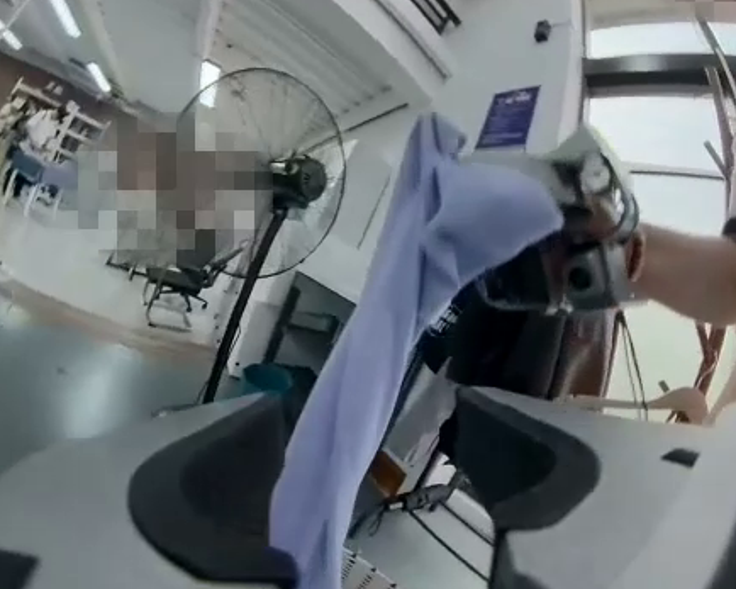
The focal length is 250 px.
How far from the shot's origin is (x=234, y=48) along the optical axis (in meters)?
1.825

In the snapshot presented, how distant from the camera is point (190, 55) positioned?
1.819m

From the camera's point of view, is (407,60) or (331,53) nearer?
(407,60)

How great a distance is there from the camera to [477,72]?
1.325 m

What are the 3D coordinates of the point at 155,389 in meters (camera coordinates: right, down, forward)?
(-0.969, 0.460, 0.962)

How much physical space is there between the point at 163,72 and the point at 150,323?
3.440m

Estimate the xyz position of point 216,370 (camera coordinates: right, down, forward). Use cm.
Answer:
(-52.4, 27.5, 81.2)

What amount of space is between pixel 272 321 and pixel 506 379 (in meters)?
1.174

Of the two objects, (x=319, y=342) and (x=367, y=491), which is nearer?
(x=367, y=491)

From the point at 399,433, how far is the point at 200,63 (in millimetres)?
3880

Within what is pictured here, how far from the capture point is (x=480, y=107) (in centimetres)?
122.4

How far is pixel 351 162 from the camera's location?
5.013ft

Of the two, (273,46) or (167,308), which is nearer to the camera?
(273,46)

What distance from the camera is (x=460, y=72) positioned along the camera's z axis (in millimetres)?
1462

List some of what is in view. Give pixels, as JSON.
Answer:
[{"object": "cloth", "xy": [379, 335]}]

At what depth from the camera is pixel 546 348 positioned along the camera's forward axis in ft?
1.510

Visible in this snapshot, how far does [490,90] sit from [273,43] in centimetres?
211.1

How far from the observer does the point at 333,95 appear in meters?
2.333
